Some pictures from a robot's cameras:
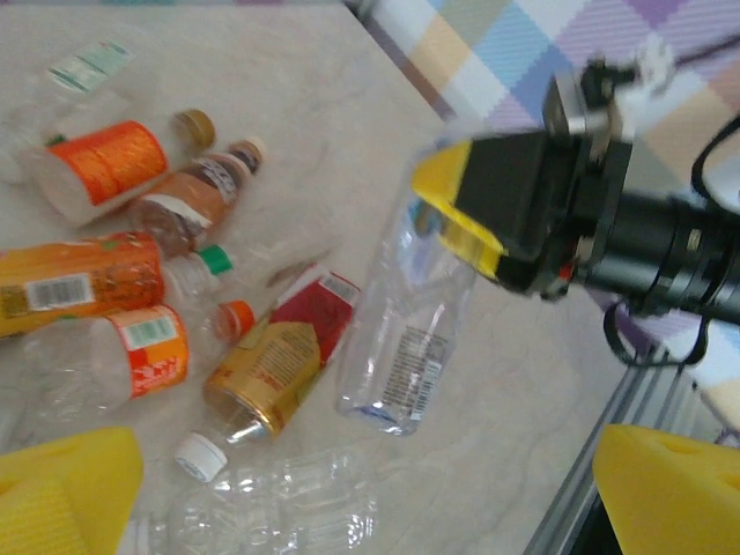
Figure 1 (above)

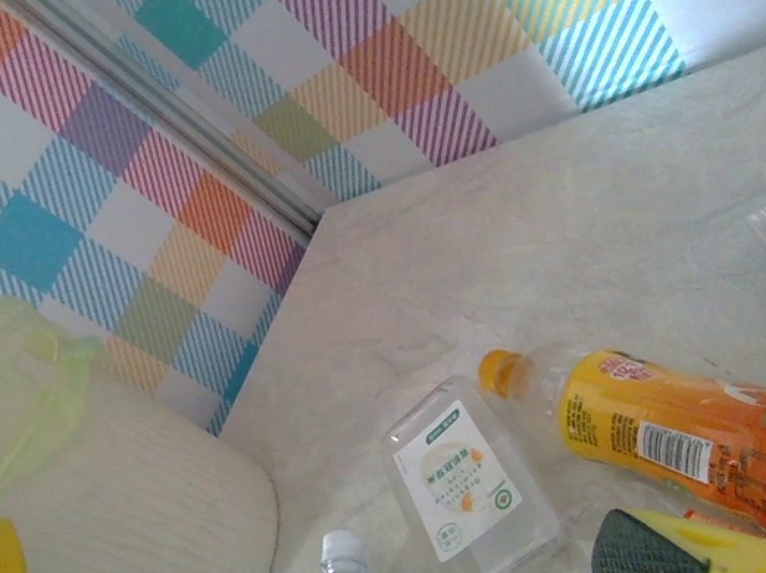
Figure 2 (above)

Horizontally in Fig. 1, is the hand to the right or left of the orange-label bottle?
right
